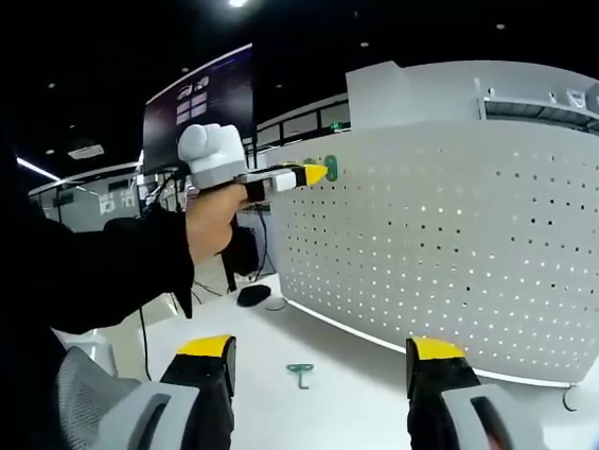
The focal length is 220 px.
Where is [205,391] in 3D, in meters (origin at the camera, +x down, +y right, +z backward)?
(0.059, -0.036, -0.059)

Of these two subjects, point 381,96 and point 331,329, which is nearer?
point 331,329

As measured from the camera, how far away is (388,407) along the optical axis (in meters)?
0.22

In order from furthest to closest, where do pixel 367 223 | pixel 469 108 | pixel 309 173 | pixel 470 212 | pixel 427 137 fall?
pixel 469 108, pixel 367 223, pixel 309 173, pixel 427 137, pixel 470 212

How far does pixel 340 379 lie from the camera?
0.948 ft

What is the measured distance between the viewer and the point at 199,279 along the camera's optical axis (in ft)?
8.56

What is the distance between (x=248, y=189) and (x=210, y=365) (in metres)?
0.21

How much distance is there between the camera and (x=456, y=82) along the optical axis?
1.78 meters

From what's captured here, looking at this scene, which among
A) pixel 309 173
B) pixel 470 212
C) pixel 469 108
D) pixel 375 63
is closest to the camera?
pixel 470 212

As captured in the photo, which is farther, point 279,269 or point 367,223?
point 279,269

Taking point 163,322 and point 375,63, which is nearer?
point 163,322

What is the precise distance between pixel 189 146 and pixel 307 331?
0.40m

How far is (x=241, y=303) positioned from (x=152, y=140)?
76.6cm

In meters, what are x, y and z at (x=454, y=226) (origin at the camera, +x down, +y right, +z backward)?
(0.000, 0.195, -0.236)

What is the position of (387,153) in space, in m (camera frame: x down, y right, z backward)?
(-0.102, 0.122, -0.287)

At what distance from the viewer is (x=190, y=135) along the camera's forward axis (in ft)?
0.69

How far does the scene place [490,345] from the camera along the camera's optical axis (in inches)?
7.91

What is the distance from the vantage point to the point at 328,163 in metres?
0.37

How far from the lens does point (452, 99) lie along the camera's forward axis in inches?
74.31

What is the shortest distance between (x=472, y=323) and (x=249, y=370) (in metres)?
0.37

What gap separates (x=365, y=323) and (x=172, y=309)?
2261mm

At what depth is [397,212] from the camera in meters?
0.30

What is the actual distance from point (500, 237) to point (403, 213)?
0.466 ft
